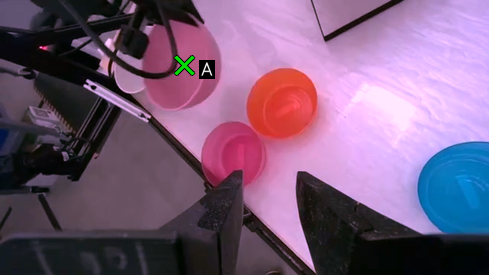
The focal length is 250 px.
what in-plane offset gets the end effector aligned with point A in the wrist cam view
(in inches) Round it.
Left by 5 in and up by 1 in.
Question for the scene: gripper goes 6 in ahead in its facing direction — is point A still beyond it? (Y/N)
Y.
